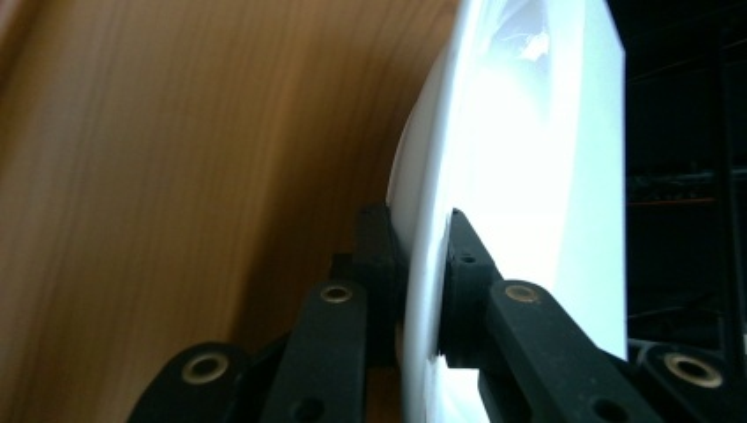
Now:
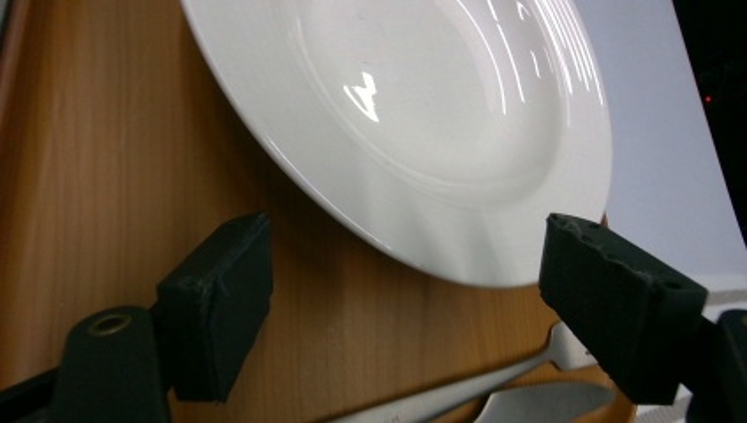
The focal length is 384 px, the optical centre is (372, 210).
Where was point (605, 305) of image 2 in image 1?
on the gripper
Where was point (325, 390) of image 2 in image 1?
out of view
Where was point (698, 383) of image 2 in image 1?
on the gripper
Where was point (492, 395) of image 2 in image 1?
out of view
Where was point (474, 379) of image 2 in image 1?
out of view
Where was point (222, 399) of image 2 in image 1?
on the gripper
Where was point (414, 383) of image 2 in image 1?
out of view
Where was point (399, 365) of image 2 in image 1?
out of view
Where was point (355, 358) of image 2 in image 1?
out of view
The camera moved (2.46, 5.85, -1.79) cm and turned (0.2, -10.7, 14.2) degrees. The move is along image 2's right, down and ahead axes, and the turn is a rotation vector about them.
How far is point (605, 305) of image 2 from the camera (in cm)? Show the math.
Same point in image 1: it moves with the camera, so can't triangulate
Depth ≈ 7.6 cm
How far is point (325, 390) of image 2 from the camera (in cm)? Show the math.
Same point in image 1: out of view, so can't triangulate
Depth ≈ 12.1 cm
